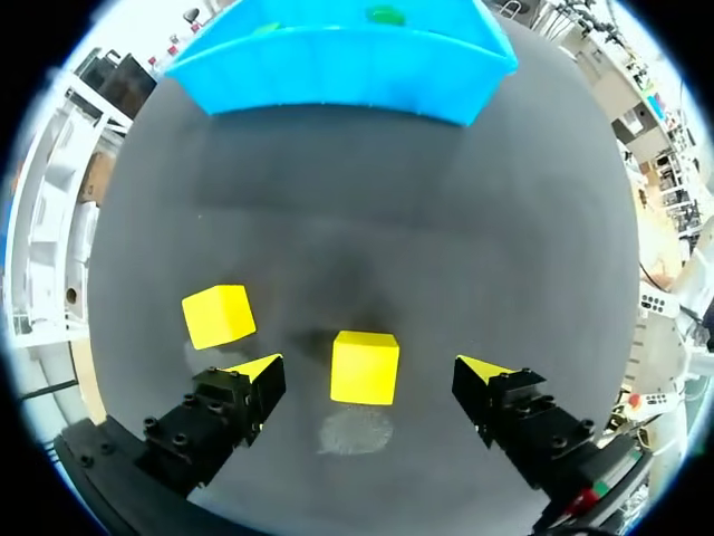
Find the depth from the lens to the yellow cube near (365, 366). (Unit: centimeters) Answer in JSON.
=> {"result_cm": 10.1}
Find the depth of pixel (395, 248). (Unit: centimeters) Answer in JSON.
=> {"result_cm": 13.5}
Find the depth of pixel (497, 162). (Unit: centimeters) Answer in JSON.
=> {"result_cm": 14.0}
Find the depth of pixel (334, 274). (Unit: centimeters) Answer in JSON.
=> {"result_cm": 13.4}
